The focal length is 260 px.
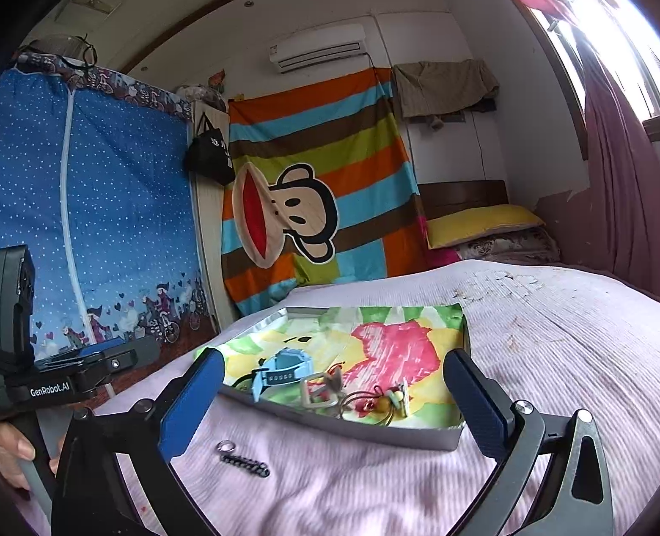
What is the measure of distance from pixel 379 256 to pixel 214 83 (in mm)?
2310

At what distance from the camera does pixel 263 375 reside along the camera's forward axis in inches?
10.95

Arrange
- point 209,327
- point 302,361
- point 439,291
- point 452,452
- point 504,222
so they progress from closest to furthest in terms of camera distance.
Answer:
point 452,452 < point 302,361 < point 439,291 < point 504,222 < point 209,327

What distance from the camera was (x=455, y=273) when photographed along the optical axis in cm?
54.2

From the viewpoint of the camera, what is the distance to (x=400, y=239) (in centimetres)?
146.0

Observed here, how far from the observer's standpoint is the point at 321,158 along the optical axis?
1664 millimetres

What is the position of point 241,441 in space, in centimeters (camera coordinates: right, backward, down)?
(-9.5, -21.9, 18.2)

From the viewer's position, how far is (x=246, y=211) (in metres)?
1.535

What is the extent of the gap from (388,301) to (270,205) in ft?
3.983

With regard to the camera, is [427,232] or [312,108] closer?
[427,232]

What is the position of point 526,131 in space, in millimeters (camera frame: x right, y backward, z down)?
(1182, -1071, -837)

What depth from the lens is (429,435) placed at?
0.173 metres

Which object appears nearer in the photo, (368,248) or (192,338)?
(192,338)

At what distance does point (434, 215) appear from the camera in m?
1.598

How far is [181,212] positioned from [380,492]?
132.9cm

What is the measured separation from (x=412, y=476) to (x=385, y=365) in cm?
18.2

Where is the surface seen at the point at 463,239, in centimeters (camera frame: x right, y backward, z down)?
(63.4, -112.4, -13.9)

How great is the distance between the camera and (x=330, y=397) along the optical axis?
24.0cm

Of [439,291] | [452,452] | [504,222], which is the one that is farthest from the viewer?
[504,222]

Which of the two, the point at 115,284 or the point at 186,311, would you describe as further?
the point at 186,311

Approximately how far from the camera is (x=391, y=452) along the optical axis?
0.607 ft

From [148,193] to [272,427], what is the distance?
1.104m

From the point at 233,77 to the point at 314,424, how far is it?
2718 mm
